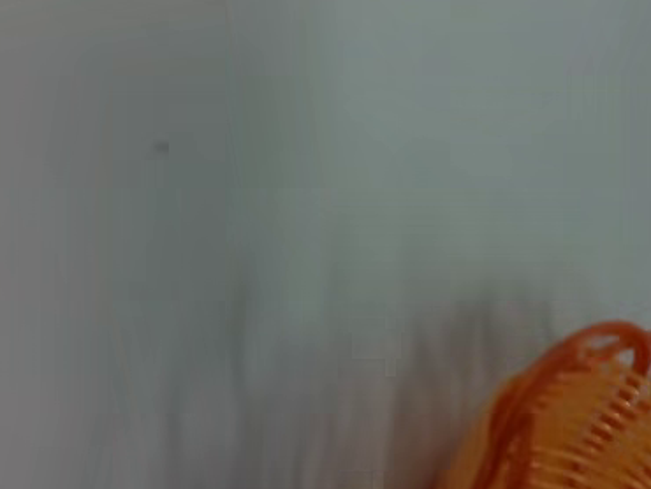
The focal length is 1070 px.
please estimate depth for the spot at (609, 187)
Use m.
0.322 m, roughly.
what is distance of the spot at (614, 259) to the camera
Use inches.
Close to 12.5 in.
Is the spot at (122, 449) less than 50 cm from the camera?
Yep.
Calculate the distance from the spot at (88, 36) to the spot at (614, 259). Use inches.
Best guess: 6.8 in.
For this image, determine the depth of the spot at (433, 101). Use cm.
I'd estimate 26.2 cm.
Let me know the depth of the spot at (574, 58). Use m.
About 0.319 m.
